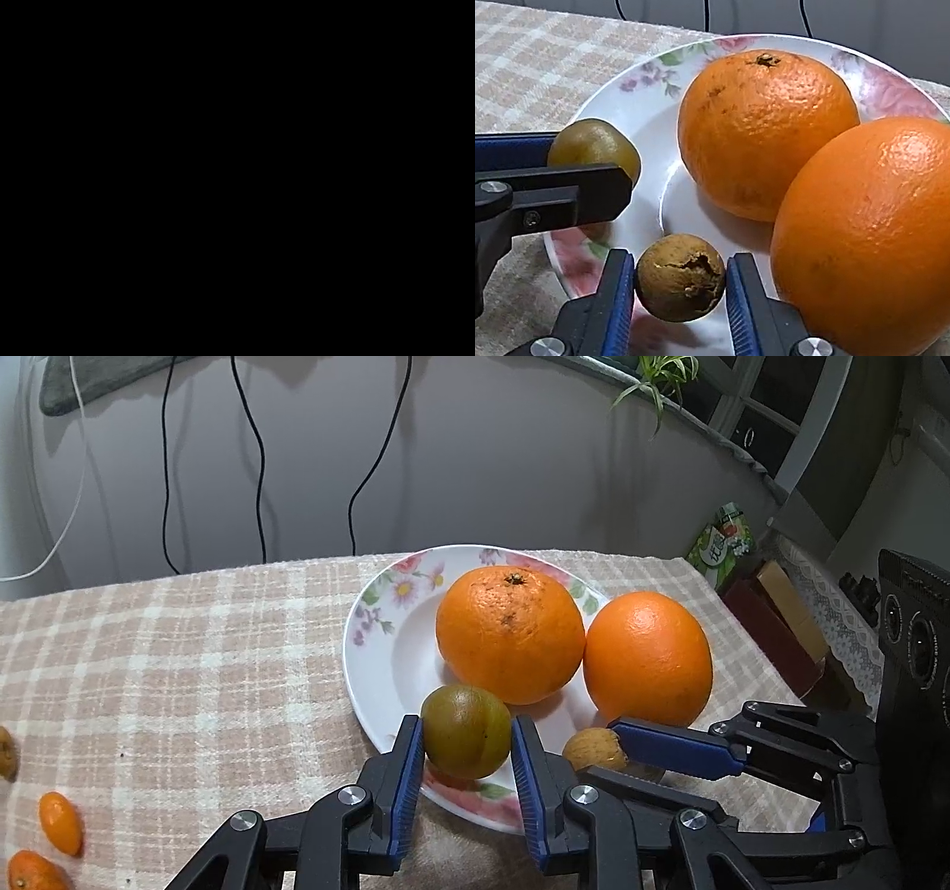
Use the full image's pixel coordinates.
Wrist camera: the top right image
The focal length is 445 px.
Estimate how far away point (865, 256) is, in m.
0.091
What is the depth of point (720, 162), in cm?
15.1
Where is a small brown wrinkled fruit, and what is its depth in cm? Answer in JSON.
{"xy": [681, 276], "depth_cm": 11.2}
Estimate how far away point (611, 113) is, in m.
0.201
